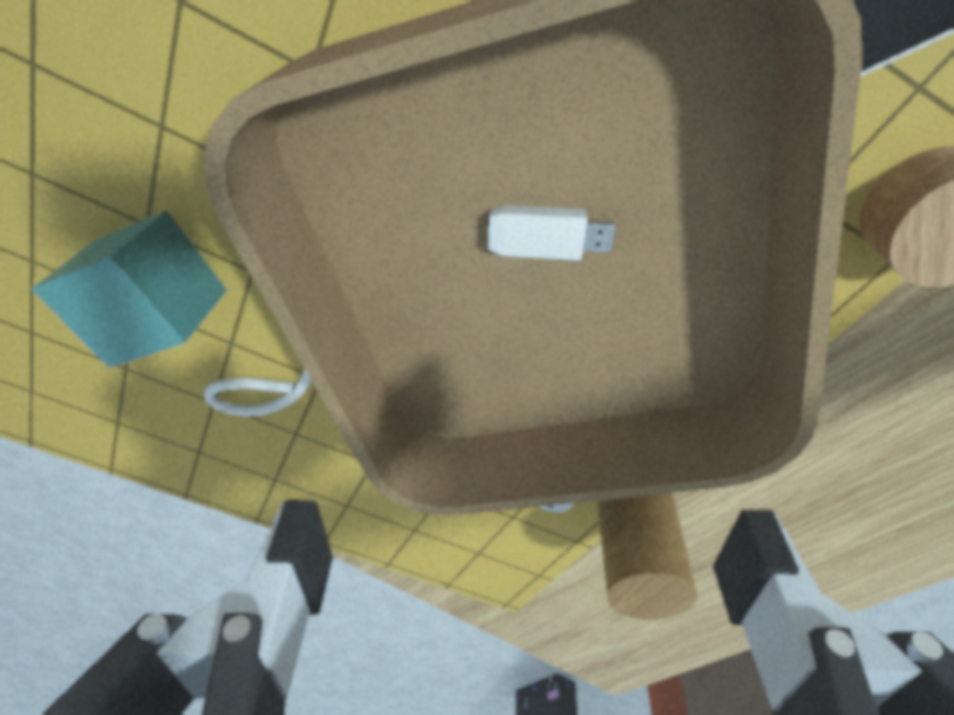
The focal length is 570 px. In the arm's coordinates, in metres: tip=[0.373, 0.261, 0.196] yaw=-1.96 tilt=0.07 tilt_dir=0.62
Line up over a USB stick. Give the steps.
USB stick: at (546, 231)
Going straight down, the gripper lands at: (528, 255)
Gap right in the picture ≈ 0.006 m
Gap up in the picture ≈ 0.011 m
Picture right, in the arm's axes = (cos(yaw), sin(yaw)) = (cos(-1.96), sin(-1.96)) = (-0.379, -0.925)
Picture up, in the arm's axes = (-sin(yaw), cos(yaw)) = (0.925, -0.379)
Move = gap right × picture right + gap up × picture up = 0.006 × (-0.379, -0.925) + 0.011 × (0.925, -0.379) = (0.008, -0.010) m
Target = tip + move = (0.373, 0.261) + (0.008, -0.010) = (0.381, 0.251) m
Distance to move = √(0.008² + (-0.010)²) = 0.013 m
Lined up before the move (within 0.02 m)? 0.013 < 0.02, so yes
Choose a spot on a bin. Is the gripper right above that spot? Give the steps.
Bin: at (539, 339)
Going straight down, the gripper lands at: (528, 255)
Gap right in the picture ≈ 0.007 m
Gap up in the picture ≈ -0.050 m
Picture right, in the arm's axes = (cos(yaw), sin(yaw)) = (cos(-1.96), sin(-1.96)) = (-0.379, -0.925)
Picture up, in the arm's axes = (-sin(yaw), cos(yaw)) = (0.925, -0.379)
Move = gap right × picture right + gap up × picture up = 0.007 × (-0.379, -0.925) + (-0.050) × (0.925, -0.379) = (-0.049, 0.012) m
Target = tip + move = (0.373, 0.261) + (-0.049, 0.012) = (0.324, 0.273) m
Distance to move = √((-0.049)² + 0.012²) = 0.050 m
Lined up (within 0.02 m)? 0.050 ≥ 0.02, so no
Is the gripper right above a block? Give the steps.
Block: at (133, 291)
Going straight down, the gripper lands at: (528, 255)
Gap right in the picture ≈ -0.155 m
Gap up in the picture ≈ -0.006 m
Picture right, in the arm's axes = (cos(yaw), sin(yaw)) = (cos(-1.96), sin(-1.96)) = (-0.379, -0.925)
Picture up, in the arm's axes = (-sin(yaw), cos(yaw)) = (0.925, -0.379)
Move = gap right × picture right + gap up × picture up = -0.155 × (-0.379, -0.925) + (-0.006) × (0.925, -0.379) = (0.053, 0.146) m
Target = tip + move = (0.373, 0.261) + (0.053, 0.146) = (0.426, 0.407) m
Distance to move = √(0.053² + 0.146²) = 0.155 m
Lined up (within 0.02 m)? 0.155 ≥ 0.02, so no
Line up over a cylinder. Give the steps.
Cylinder: at (915, 218)
Going straight down, the gripper lands at: (528, 255)
Gap right in the picture ≈ 0.135 m
Gap up in the picture ≈ 0.027 m
Picture right, in the arm's axes = (cos(yaw), sin(yaw)) = (cos(-1.96), sin(-1.96)) = (-0.379, -0.925)
Picture up, in the arm's axes = (-sin(yaw), cos(yaw)) = (0.925, -0.379)
Move = gap right × picture right + gap up × picture up = 0.135 × (-0.379, -0.925) + 0.027 × (0.925, -0.379) = (-0.026, -0.135) m
Target = tip + move = (0.373, 0.261) + (-0.026, -0.135) = (0.347, 0.126) m
Distance to move = √((-0.026)² + (-0.135)²) = 0.137 m
Lined up before the move (within 0.02 m)? 0.137 ≥ 0.02, so no
